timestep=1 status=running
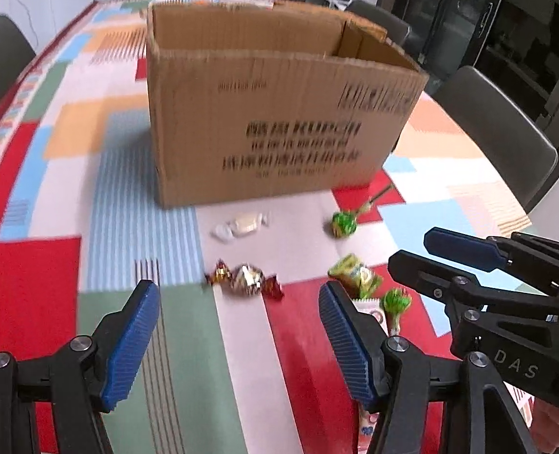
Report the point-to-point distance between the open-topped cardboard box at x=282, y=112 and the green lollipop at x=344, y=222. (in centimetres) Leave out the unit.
11.7

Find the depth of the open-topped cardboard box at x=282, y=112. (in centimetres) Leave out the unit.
20.8

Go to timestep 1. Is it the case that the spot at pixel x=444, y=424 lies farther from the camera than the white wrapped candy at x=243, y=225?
No

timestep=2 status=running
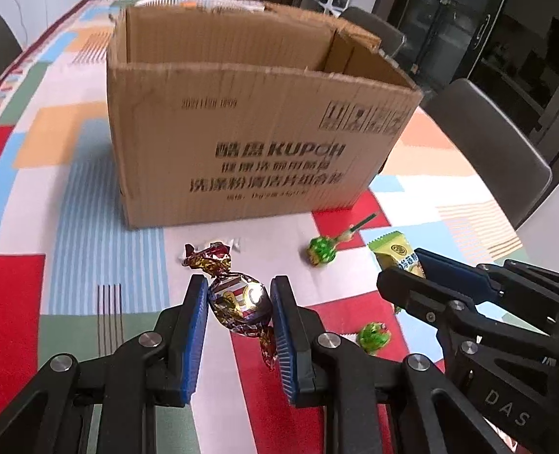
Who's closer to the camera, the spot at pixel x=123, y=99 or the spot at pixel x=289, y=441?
spot at pixel x=123, y=99

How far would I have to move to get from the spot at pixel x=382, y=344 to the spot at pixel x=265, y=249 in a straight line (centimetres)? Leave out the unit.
13.1

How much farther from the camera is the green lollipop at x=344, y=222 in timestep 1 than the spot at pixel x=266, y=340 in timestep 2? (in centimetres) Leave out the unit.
15.5

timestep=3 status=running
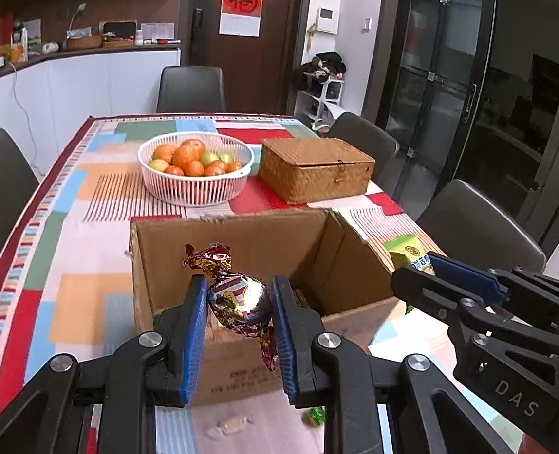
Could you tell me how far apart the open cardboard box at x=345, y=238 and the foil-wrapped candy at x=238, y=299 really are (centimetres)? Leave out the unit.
25.0

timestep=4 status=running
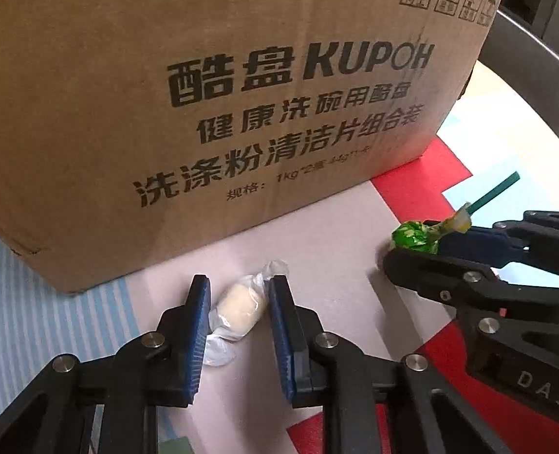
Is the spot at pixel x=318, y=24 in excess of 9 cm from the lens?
No

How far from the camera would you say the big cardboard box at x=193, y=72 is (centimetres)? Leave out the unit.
6.0

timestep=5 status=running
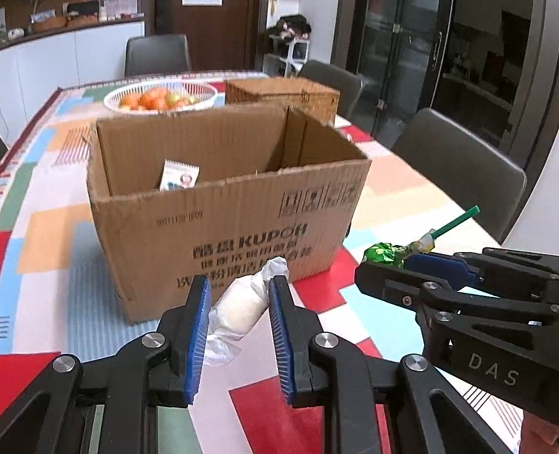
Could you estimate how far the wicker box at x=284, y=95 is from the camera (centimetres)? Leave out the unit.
60.0

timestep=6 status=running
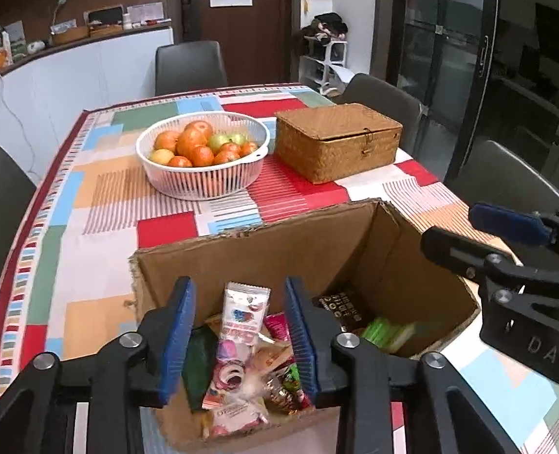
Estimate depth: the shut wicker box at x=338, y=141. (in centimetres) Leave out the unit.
52.2

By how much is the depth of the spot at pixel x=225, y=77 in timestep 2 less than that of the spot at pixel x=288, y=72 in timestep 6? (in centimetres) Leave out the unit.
208.8

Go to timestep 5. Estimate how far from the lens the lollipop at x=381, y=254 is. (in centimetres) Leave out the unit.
16.8

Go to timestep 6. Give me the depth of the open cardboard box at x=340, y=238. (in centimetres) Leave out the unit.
29.3

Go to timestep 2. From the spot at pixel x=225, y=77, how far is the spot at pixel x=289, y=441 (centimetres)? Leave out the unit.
23.8

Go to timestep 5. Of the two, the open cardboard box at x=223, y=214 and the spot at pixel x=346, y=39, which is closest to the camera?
open cardboard box at x=223, y=214

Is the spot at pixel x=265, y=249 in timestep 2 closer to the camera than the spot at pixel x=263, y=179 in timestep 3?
Yes

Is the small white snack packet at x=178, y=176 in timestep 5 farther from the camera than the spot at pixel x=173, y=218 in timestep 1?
Yes

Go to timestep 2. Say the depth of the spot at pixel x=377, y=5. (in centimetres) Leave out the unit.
152.1

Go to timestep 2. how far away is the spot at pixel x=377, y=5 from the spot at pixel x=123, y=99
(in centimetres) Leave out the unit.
210.8

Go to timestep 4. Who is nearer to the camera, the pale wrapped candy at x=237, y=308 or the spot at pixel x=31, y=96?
spot at pixel x=31, y=96

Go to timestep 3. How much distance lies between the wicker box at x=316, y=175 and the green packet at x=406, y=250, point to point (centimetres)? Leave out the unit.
49.4

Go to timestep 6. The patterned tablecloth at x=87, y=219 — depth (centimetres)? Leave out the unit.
44.8

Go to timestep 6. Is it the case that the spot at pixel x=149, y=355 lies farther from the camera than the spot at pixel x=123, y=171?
No

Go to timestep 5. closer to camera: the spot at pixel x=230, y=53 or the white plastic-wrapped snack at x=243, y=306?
white plastic-wrapped snack at x=243, y=306

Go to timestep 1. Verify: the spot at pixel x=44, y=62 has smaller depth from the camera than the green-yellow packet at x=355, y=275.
No

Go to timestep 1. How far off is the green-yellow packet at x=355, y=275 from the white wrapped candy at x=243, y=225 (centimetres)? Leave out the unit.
10.6

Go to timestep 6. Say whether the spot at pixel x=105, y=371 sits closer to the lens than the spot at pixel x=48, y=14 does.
Yes

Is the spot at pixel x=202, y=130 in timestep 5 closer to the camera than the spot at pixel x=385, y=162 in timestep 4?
No

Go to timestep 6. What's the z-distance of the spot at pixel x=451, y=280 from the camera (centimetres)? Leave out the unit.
21.7

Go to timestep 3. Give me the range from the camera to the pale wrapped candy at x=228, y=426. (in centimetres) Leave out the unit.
26.0

